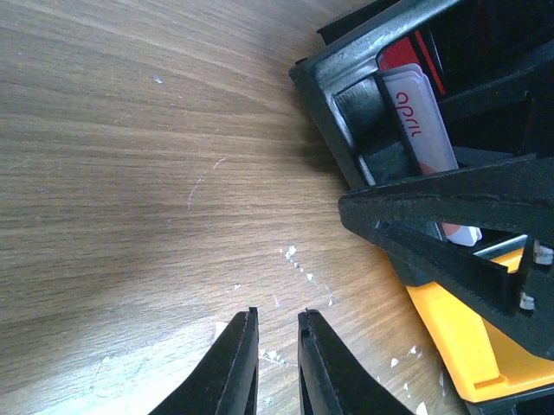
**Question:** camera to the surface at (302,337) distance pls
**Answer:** 8.3 centimetres from the camera.

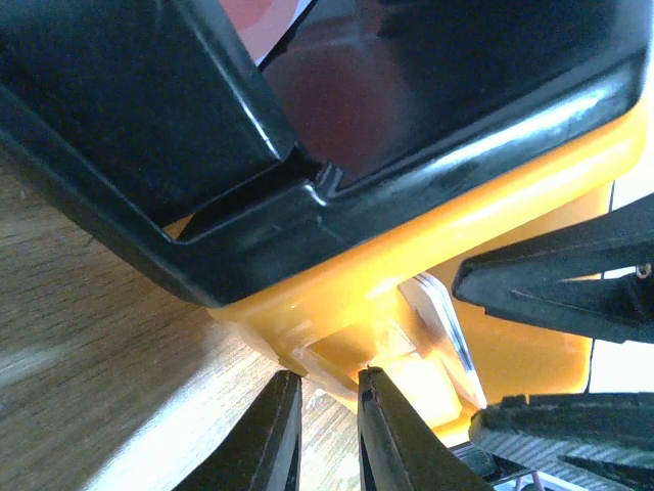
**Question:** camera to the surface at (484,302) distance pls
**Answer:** 10.9 centimetres from the camera.

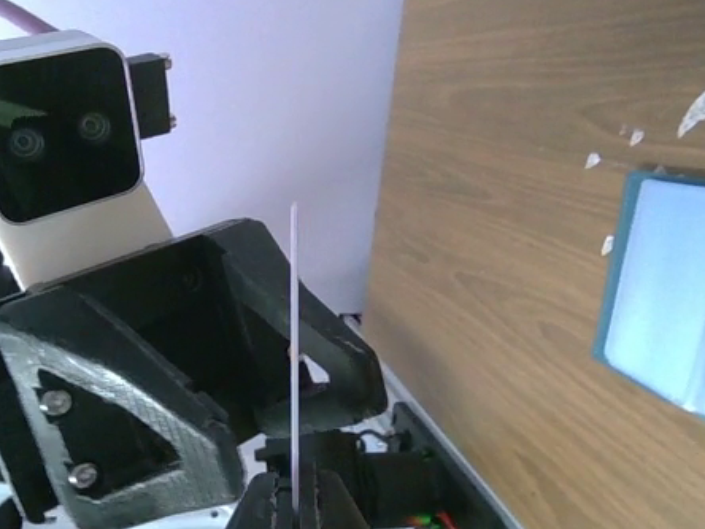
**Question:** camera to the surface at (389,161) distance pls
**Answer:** 68.7 centimetres from the camera.

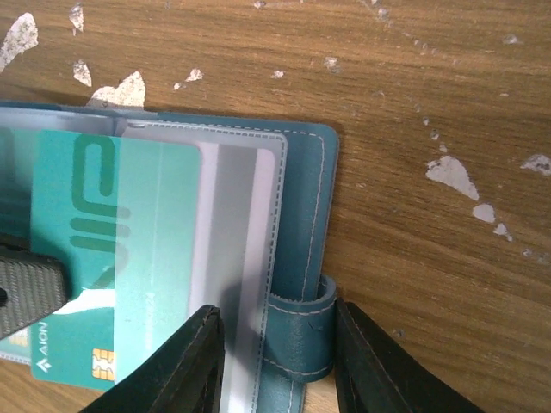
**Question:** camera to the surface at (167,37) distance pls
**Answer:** 10.7 centimetres from the camera.

